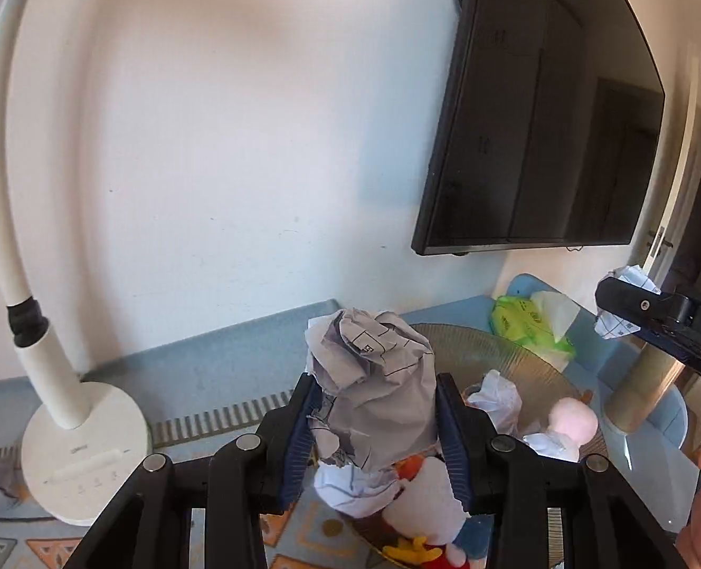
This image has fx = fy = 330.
Work out how far the plush toy seen at (425, 500) is from the camera's viewpoint. From the viewpoint of this photo, the plush toy seen at (425, 500) is 6.4 inches away.
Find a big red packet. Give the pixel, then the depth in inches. The camera can't see the big red packet from here.
How much more depth does the point at (243, 223) have than the crumpled paper ball seen at (372, 389)? With the crumpled paper ball seen at (372, 389) set to zero depth, the point at (243, 223) sits at 7.9 inches.
